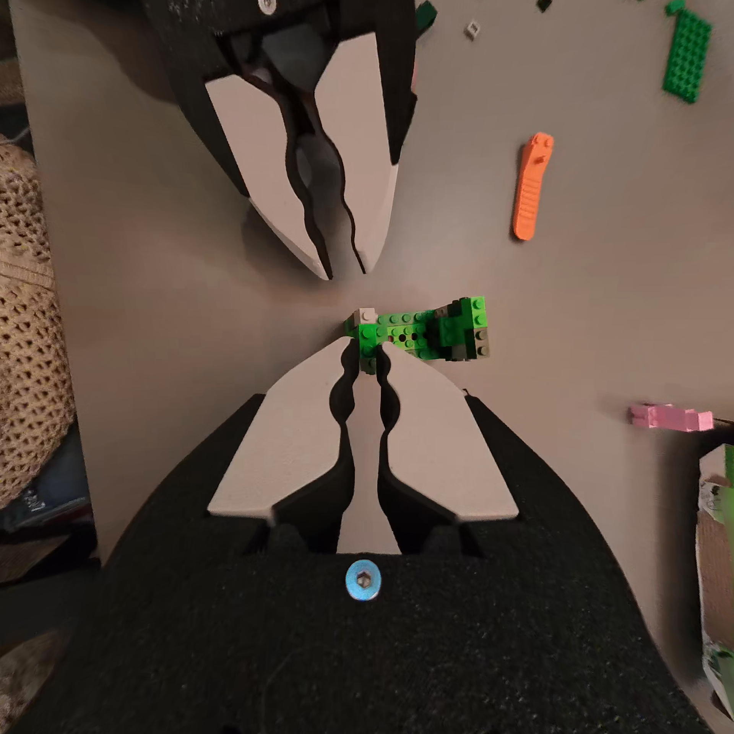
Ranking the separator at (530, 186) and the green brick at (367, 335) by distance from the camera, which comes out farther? separator
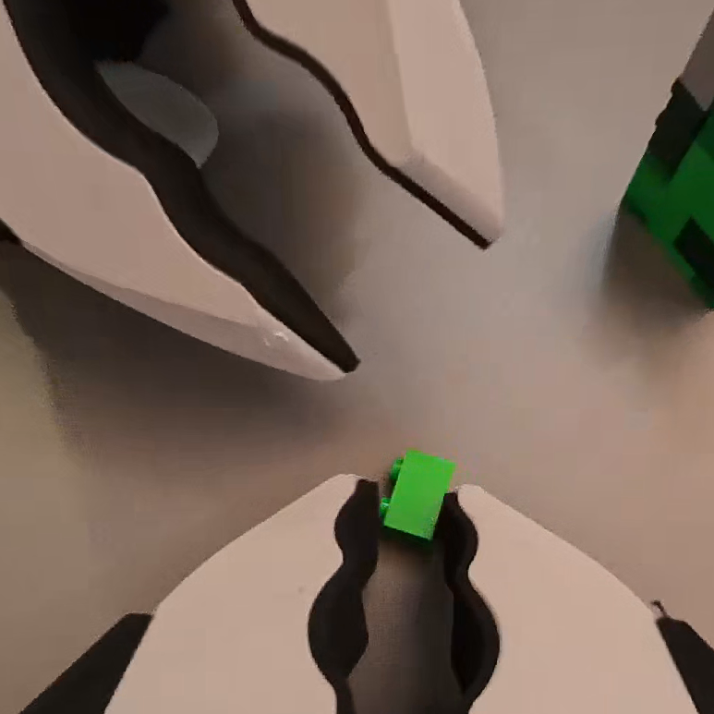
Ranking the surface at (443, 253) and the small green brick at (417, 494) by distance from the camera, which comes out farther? surface at (443, 253)
